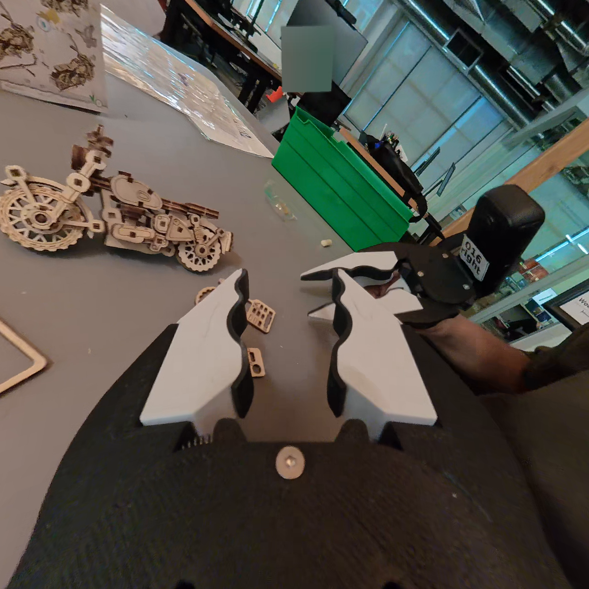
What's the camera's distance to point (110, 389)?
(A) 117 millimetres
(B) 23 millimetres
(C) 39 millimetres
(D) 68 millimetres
(D)

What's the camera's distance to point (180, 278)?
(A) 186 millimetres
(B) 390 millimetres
(A)

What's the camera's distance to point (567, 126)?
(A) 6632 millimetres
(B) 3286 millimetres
(B)

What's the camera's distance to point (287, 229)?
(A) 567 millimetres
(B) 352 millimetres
(B)

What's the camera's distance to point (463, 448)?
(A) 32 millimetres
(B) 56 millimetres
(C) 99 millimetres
(B)

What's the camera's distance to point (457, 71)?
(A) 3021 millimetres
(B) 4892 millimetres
(B)

